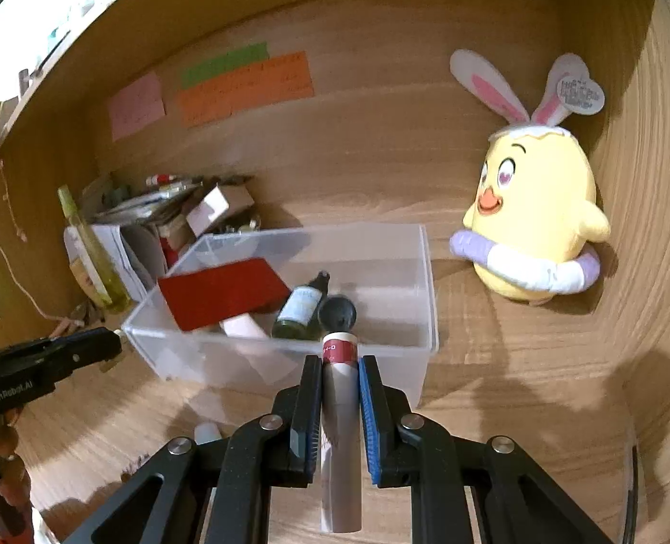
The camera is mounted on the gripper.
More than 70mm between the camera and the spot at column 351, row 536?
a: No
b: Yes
b: Yes
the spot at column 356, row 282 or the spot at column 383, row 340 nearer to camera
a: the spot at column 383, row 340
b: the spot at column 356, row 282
a: the spot at column 383, row 340
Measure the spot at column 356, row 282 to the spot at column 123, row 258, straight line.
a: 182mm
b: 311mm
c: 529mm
b: 311mm
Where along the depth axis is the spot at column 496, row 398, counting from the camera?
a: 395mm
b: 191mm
b: 191mm
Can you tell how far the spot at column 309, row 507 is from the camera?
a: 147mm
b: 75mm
a: 147mm
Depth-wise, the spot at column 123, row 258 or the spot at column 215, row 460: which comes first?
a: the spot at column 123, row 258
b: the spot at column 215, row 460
b: the spot at column 215, row 460
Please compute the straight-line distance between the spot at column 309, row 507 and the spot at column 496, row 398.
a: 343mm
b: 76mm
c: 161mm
c: 161mm
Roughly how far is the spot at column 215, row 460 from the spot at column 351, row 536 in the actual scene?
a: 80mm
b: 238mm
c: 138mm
c: 138mm
